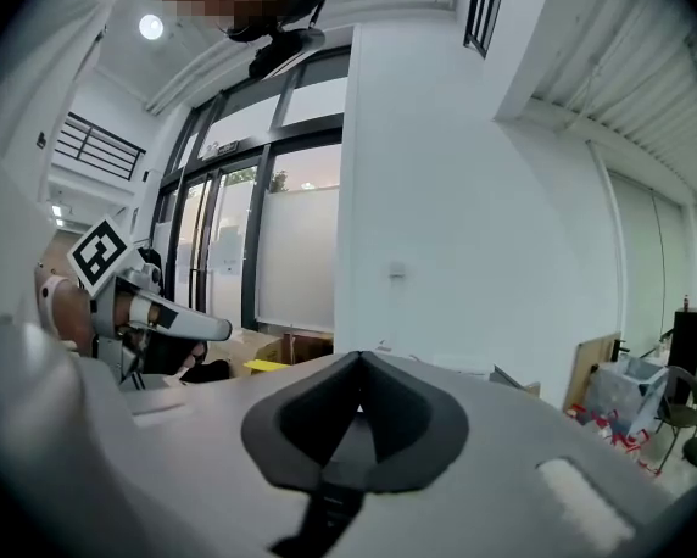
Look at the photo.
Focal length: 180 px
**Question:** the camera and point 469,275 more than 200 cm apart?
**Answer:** No.

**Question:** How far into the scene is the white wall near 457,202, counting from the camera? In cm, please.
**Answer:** Roughly 94.6 cm from the viewpoint.

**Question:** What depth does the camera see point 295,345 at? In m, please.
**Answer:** 1.409 m, roughly.

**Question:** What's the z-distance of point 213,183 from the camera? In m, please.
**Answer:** I'd say 1.849 m.

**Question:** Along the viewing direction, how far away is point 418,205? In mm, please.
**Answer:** About 1006 mm from the camera.

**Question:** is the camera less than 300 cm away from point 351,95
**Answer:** Yes.

